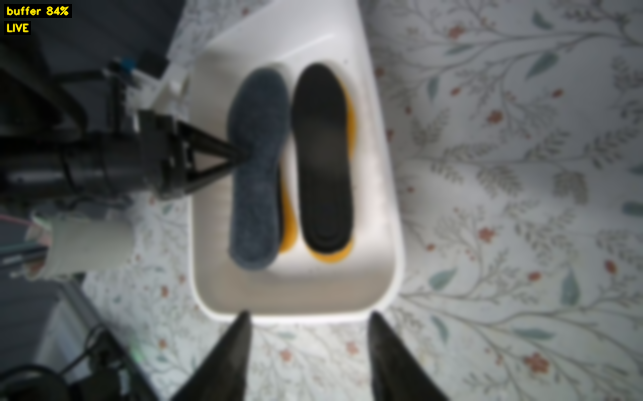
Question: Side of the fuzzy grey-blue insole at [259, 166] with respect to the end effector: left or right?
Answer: left

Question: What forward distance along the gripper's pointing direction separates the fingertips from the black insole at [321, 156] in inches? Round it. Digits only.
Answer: 8

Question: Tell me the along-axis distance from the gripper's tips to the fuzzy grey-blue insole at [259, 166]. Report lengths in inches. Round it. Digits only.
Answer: 9

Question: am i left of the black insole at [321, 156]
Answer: Yes

